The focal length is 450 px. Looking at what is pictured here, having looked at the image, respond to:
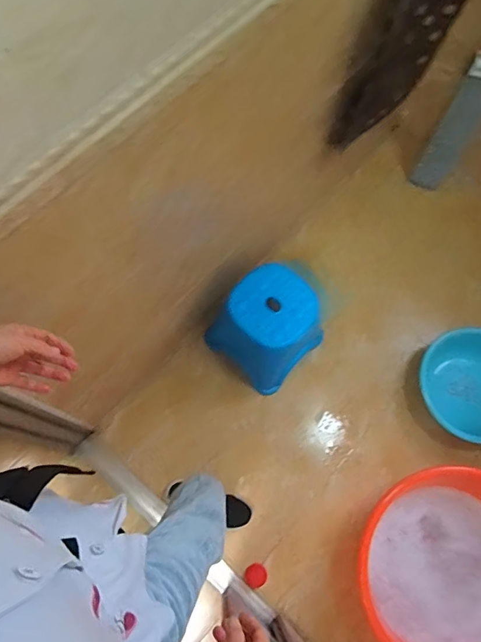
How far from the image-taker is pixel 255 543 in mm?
1263

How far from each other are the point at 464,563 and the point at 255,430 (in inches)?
27.43

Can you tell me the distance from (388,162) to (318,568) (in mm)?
1428

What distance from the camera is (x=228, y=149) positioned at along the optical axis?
88.3 cm

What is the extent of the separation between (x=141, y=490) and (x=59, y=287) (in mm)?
793

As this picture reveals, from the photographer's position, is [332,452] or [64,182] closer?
[64,182]

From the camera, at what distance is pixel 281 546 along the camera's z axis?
1.260 m

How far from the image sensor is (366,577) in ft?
3.694

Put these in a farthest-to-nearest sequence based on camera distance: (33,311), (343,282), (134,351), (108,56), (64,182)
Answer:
1. (343,282)
2. (134,351)
3. (33,311)
4. (64,182)
5. (108,56)

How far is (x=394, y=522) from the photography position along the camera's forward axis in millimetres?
1227

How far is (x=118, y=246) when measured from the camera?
773 millimetres

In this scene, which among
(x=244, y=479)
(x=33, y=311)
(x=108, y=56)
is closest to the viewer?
(x=108, y=56)

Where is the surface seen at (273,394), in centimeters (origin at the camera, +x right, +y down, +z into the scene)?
(10.5, 23.8, 140.7)

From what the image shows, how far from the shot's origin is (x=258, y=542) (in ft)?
4.146

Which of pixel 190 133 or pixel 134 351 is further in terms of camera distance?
pixel 134 351

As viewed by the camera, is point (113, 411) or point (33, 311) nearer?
point (33, 311)

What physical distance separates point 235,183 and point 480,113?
101.8 centimetres

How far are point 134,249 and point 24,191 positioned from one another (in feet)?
0.948

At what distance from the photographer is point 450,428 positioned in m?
1.410

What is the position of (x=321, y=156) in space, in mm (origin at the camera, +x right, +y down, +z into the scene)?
(235, -469, 1352)

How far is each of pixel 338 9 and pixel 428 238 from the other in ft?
3.272

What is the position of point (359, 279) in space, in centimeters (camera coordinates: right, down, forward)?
(42.1, -13.8, 160.3)

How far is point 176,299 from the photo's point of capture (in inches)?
45.54
